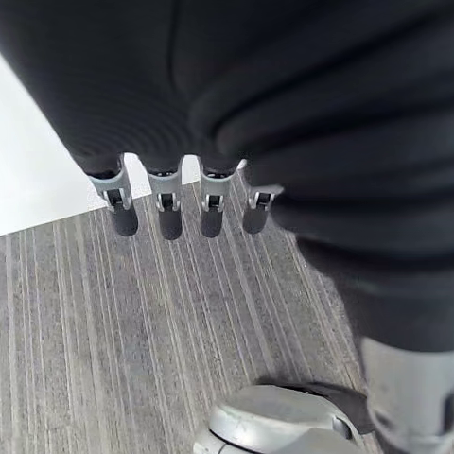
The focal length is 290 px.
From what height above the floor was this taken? 54.8 cm
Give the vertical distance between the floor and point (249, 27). 51.6 cm
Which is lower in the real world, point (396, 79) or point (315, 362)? point (315, 362)
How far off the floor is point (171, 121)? 49.0 cm
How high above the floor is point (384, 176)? 50.0 cm
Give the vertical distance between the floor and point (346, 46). 51.6 cm
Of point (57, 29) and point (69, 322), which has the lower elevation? point (69, 322)
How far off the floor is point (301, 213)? 48.2 cm
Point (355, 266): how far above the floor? 48.1 cm
